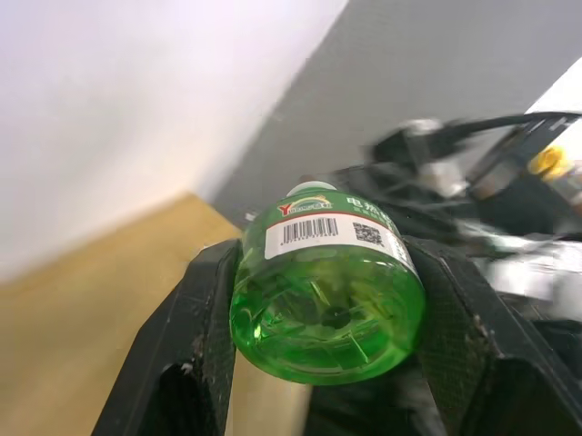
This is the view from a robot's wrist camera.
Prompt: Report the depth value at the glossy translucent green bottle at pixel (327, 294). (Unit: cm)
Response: 7.7

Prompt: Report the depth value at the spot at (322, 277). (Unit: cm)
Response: 7.5

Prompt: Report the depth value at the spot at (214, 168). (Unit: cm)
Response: 62.0

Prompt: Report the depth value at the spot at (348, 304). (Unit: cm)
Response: 7.9

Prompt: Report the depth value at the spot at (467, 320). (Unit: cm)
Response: 6.2

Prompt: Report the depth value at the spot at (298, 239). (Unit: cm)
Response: 7.6

